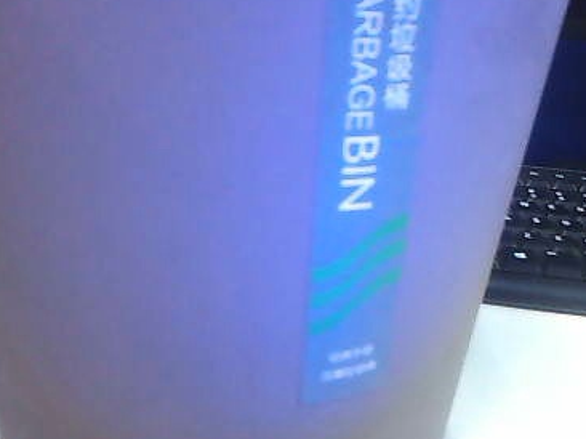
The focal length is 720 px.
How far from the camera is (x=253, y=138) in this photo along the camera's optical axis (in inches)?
6.29

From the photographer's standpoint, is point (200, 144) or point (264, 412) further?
point (264, 412)

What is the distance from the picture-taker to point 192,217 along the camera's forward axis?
0.169m

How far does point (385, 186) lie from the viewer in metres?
0.174

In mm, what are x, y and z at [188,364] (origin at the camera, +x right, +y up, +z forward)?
(-27, -37, 191)

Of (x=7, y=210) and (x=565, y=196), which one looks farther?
(x=565, y=196)

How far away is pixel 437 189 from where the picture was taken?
182 millimetres

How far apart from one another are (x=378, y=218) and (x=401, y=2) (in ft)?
0.172

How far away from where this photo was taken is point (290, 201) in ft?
0.552

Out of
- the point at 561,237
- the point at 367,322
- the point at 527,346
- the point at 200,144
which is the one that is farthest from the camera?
the point at 561,237

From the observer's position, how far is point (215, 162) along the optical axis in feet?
0.533

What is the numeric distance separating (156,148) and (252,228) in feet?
0.093

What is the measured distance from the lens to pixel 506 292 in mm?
400

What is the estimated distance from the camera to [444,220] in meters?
0.189

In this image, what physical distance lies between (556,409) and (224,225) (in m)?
0.221

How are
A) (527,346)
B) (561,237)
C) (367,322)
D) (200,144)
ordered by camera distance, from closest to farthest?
(200,144) < (367,322) < (527,346) < (561,237)

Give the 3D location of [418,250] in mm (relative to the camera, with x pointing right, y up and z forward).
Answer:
(33, -8, 190)

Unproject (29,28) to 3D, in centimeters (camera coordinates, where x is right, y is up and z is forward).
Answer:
(-5.4, 4.0, 15.7)

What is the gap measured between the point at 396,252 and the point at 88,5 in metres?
0.092

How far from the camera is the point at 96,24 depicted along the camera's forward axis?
0.498ft

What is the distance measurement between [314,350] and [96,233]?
0.062m

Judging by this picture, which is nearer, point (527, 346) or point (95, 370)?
point (95, 370)

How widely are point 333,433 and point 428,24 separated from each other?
119mm
